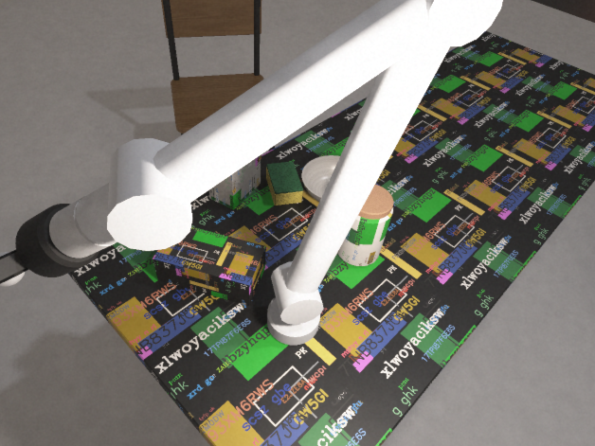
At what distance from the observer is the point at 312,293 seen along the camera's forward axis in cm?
67.2

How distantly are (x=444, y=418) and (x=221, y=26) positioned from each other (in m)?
1.821

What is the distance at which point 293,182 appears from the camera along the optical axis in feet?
3.134

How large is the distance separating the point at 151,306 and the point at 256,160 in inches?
14.04

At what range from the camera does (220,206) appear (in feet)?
3.103

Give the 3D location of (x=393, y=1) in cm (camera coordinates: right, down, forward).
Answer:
(8.1, -18.6, 38.2)

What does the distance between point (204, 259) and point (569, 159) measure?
956 mm

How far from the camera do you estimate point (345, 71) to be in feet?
1.242

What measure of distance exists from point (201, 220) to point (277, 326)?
303 mm

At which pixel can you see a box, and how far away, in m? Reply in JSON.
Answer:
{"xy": [213, 265], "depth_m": 0.762}

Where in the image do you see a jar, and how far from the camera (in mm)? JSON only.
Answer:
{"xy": [369, 229], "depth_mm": 783}

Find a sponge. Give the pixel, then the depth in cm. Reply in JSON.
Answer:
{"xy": [284, 183], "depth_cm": 95.1}

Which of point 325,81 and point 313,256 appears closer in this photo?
point 325,81

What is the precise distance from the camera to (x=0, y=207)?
211.4 cm

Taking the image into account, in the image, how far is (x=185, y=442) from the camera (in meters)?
1.480

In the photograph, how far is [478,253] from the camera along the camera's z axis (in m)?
0.910

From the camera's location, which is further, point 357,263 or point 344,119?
point 344,119

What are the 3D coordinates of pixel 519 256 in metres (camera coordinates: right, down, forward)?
(0.447, 0.067, 0.913)

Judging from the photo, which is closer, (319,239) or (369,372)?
(319,239)

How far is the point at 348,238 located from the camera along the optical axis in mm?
819
